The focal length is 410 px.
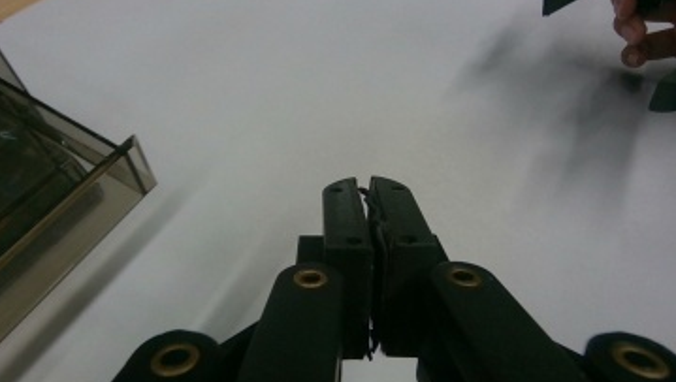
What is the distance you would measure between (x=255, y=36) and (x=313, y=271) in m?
0.290

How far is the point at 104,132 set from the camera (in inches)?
10.15

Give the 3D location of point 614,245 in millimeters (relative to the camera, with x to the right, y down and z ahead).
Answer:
(161, 32, 242)

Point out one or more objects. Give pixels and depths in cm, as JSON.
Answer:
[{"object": "box", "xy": [0, 207], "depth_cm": 17.7}]

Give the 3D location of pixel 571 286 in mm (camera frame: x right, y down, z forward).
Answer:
(127, 52, 225)

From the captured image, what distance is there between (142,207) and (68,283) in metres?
0.053

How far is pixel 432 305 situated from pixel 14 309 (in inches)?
5.07

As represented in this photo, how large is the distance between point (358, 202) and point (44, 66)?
0.301 metres

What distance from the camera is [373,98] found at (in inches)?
11.54

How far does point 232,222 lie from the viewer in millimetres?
229

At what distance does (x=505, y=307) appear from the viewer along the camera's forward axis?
66 mm

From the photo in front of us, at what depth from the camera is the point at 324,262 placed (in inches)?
3.15

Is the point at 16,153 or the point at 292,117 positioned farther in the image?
the point at 292,117

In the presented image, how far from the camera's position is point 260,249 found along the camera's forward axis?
222 millimetres

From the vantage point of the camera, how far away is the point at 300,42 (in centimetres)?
32.3

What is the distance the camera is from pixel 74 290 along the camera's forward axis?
200mm

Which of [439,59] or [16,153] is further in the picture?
[439,59]

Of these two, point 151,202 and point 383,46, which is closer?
point 151,202
